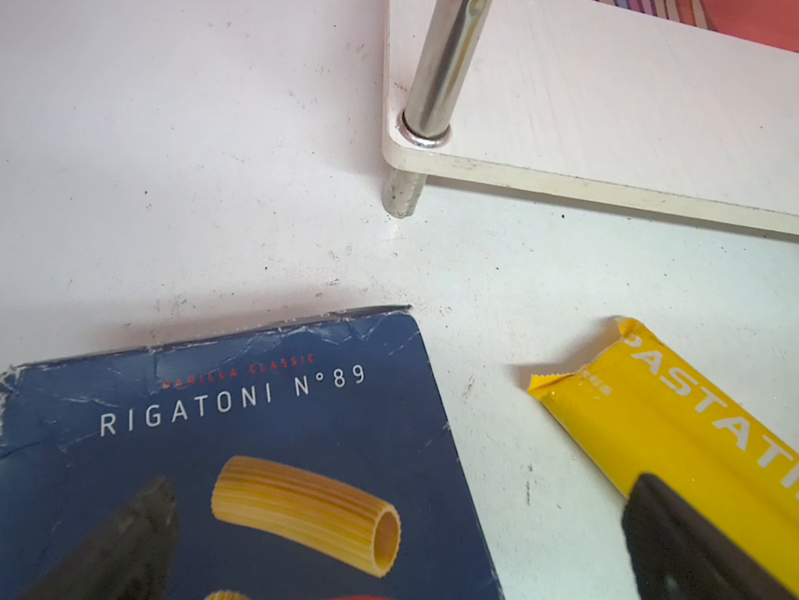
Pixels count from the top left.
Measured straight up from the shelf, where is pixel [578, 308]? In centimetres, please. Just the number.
0.0
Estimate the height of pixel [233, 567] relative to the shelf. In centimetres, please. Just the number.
6.4
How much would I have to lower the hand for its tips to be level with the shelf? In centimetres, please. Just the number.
12.6
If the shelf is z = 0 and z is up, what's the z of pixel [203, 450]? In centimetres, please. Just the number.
6.4
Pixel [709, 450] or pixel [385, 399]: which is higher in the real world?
pixel [385, 399]
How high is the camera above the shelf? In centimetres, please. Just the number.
23.0
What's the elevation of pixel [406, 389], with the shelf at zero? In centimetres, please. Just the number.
6.4
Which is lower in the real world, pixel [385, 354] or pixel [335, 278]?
pixel [335, 278]
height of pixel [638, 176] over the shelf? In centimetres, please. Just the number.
6.4
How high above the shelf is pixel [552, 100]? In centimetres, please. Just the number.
6.5
